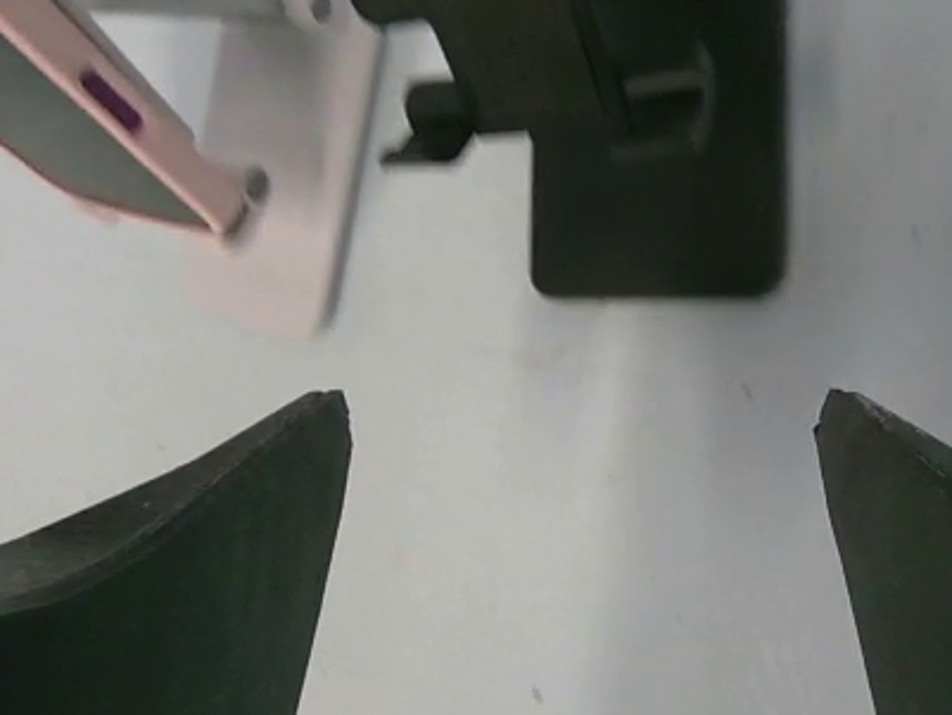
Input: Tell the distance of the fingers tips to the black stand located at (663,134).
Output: 5.8 cm.
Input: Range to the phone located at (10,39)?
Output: 18.6 cm.
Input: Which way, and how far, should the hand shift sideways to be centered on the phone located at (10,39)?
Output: Left 11.6 cm.
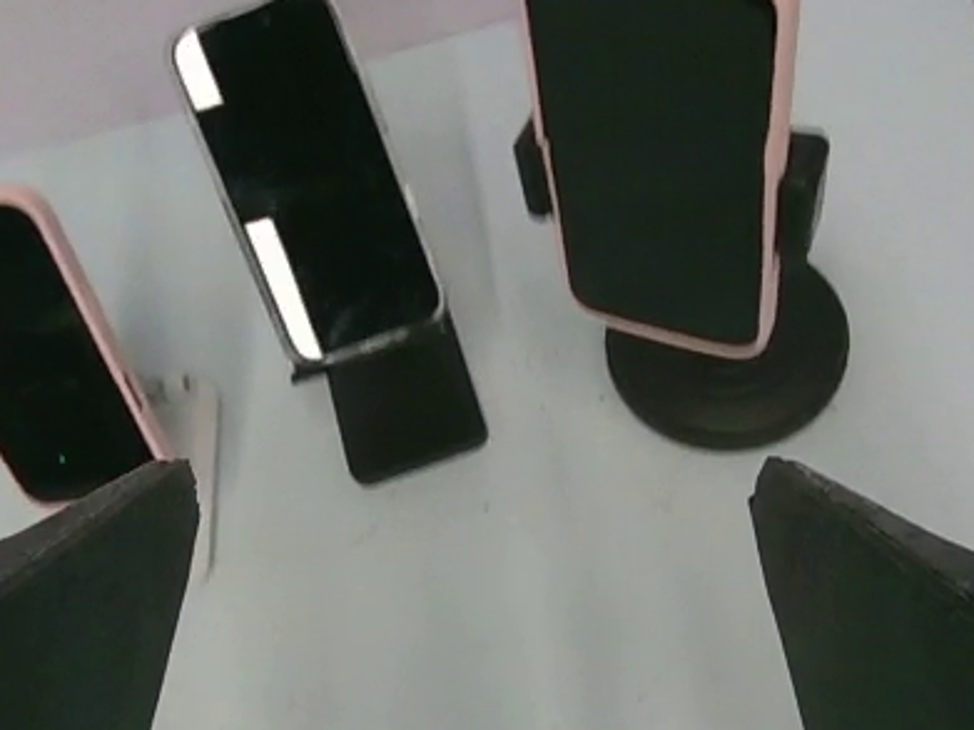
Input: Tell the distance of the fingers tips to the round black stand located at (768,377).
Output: 32.4 cm.
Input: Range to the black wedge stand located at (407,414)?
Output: 48.0 cm.
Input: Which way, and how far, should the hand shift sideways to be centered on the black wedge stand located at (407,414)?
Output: Left 3.4 cm.
